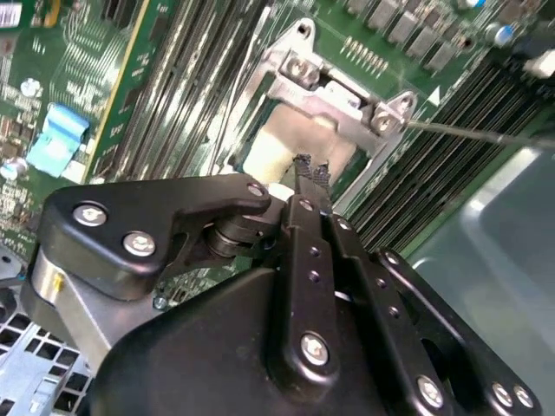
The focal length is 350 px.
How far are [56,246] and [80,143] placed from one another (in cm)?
12.0

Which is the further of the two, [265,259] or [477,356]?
[265,259]

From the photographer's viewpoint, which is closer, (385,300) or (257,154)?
(385,300)

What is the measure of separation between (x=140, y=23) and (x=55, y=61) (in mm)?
63

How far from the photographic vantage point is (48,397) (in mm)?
212

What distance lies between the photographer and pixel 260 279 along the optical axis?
0.083m

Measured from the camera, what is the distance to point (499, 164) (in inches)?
6.72

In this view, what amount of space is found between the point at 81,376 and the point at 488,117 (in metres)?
0.286

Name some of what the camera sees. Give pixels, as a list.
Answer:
- thin wire lever [473,132]

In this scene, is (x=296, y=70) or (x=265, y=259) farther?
(x=296, y=70)

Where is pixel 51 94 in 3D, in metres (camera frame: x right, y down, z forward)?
(-0.103, -0.051, 0.156)

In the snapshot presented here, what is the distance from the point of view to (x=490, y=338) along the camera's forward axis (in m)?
0.139

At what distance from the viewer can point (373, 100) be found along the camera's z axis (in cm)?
15.2

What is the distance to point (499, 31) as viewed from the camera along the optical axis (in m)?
0.134

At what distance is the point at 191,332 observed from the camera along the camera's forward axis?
0.200ft

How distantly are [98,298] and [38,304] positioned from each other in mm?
21

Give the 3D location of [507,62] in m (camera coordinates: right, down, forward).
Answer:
(0.091, -0.056, 0.133)

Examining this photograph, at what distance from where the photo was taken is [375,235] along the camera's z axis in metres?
0.191
